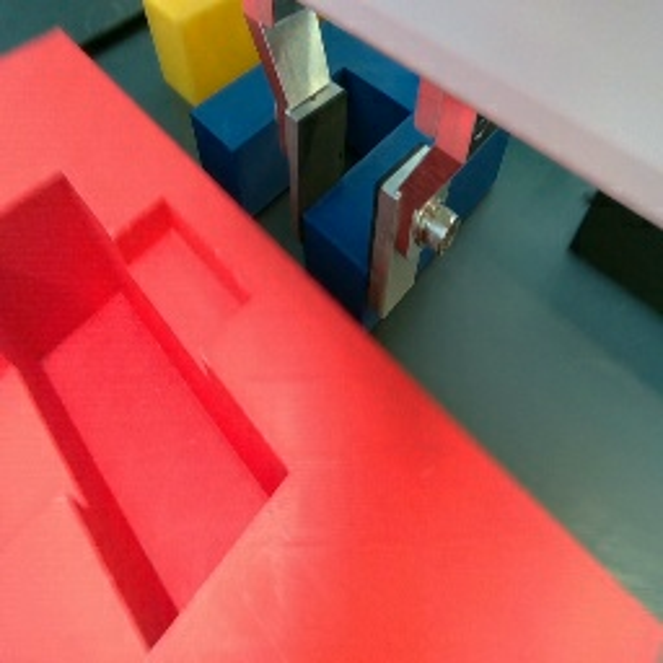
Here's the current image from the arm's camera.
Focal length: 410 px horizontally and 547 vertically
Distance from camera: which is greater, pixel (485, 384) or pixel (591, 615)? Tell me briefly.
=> My answer is pixel (485, 384).
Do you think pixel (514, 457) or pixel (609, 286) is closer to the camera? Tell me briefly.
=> Closer: pixel (514, 457)
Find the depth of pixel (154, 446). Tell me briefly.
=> 135 mm.
